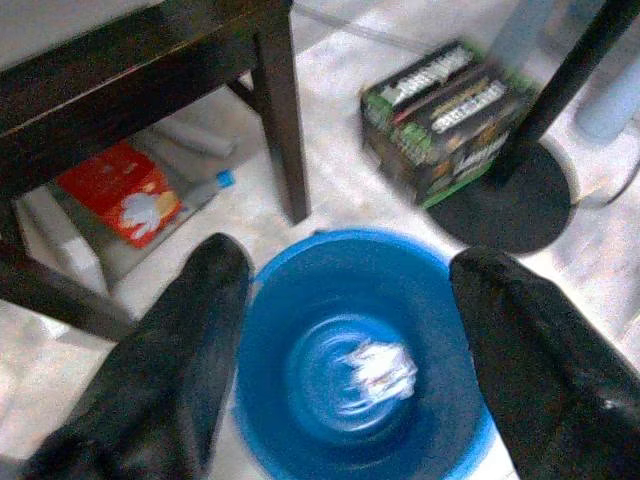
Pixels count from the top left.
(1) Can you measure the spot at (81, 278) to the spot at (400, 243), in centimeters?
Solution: 42
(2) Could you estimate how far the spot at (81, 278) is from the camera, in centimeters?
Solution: 54
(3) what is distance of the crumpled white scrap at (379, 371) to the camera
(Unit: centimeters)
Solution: 61
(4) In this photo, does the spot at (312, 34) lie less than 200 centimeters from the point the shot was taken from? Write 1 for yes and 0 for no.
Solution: 1
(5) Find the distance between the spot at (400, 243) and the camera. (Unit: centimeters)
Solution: 44
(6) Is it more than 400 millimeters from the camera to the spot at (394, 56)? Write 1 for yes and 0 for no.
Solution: 1
